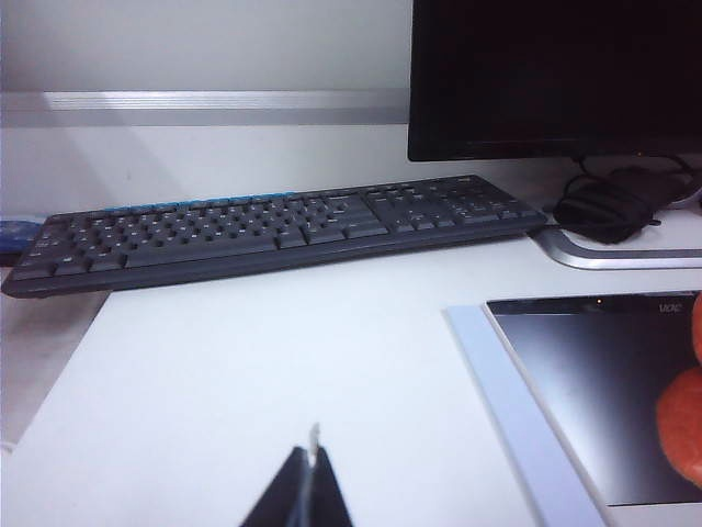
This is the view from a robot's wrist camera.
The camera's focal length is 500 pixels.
remaining fingertip advance to the orange at (686, 422)? Use centimeters. Digits only. 12.4
Tool tip moves 50 centimetres along its heading. Still short of the black keyboard at (275, 225) afterwards? No
how much to nudge the hand left or right for the orange at (686, 422)
Use centimeters. Digits only. Positive means left. -17.7
What lateral offset separates the black keyboard at (275, 225) from the gripper's fingertips? Use centimeters. Digits only. Positive means left. 6.6
